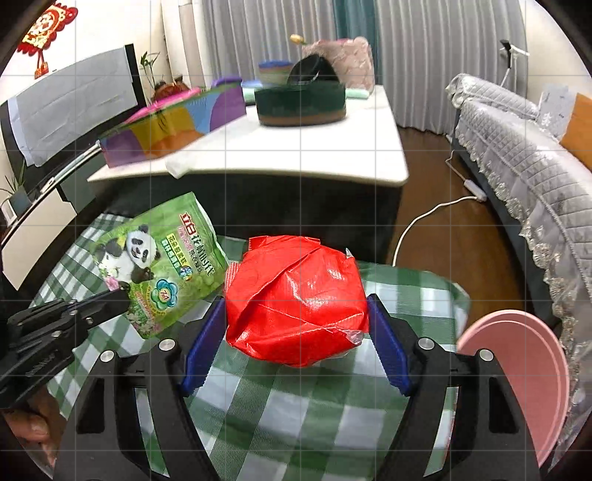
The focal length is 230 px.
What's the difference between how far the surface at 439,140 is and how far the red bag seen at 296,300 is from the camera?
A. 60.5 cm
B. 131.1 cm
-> B
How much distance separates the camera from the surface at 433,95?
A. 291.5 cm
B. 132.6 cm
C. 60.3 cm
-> B
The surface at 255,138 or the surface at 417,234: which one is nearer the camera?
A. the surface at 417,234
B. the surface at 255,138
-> B
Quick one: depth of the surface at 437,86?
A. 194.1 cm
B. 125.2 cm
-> B
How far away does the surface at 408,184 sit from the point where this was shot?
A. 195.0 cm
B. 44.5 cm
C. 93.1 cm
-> C
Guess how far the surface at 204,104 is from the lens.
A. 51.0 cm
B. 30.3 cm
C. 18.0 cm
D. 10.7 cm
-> B
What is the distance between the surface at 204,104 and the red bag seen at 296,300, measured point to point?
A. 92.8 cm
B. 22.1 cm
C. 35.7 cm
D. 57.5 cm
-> C
